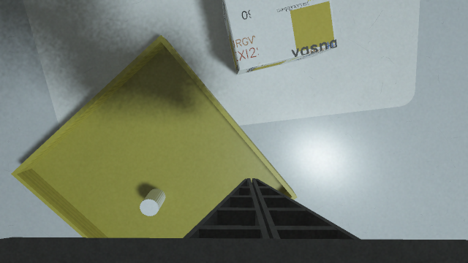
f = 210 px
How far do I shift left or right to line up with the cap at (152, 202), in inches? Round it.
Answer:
3 in left
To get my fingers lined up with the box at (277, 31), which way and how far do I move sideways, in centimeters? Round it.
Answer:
2 cm right
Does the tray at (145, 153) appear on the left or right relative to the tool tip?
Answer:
left
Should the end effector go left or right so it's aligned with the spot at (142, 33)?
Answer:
left
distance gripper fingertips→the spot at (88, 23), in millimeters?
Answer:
202 mm
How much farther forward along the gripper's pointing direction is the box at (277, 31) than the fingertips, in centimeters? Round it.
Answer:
4 cm
